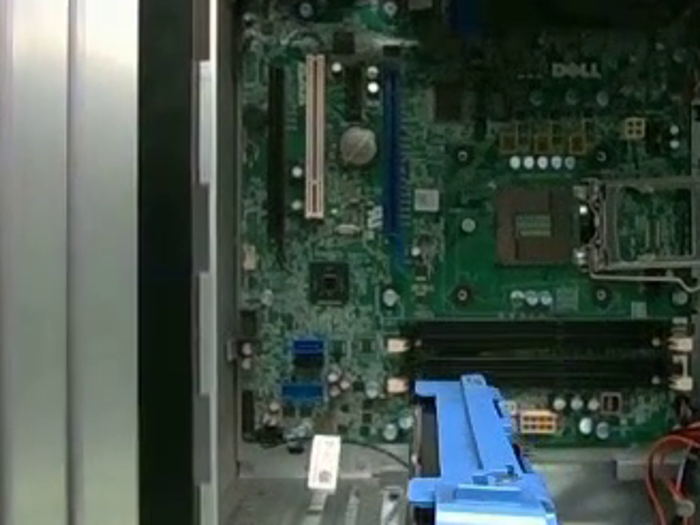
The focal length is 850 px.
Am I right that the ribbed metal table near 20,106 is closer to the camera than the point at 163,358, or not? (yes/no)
no
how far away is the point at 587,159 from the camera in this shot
44.5 cm
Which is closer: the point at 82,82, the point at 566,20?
the point at 566,20
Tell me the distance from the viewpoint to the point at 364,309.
45.6 cm
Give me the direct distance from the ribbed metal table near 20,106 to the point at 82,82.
3.7 cm
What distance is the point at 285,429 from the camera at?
45.9 cm
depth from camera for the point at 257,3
45.6 cm
